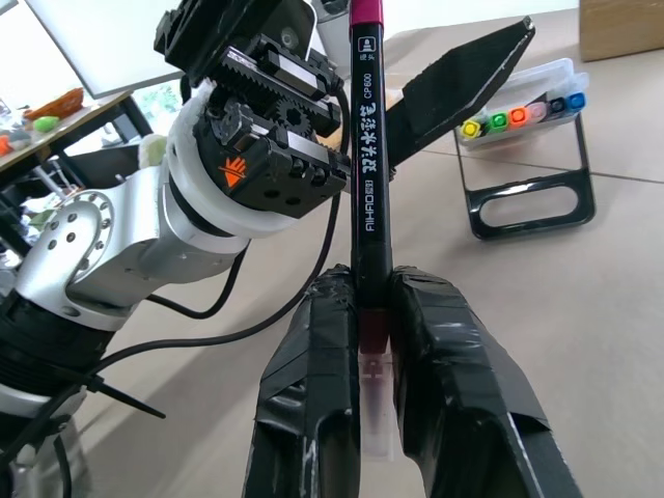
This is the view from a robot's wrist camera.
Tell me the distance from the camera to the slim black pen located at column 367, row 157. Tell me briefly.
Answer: About 0.098 m from the camera.
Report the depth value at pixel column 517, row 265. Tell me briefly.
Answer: It's 0.249 m away.
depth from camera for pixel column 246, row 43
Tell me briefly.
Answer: 0.132 m, roughly.
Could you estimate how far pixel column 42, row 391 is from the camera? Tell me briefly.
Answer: Pixel column 42, row 391 sits about 0.204 m away.
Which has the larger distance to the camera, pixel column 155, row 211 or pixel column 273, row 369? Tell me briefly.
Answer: Pixel column 155, row 211, I'd say.
